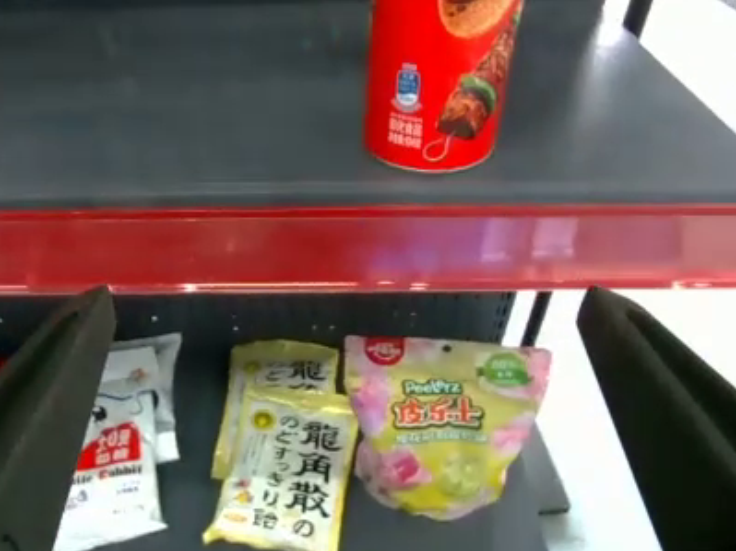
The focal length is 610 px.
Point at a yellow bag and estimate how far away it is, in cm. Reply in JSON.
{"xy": [281, 504], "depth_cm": 60.5}
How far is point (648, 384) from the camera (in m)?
0.102
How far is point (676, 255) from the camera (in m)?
0.270
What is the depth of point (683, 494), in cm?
9.2
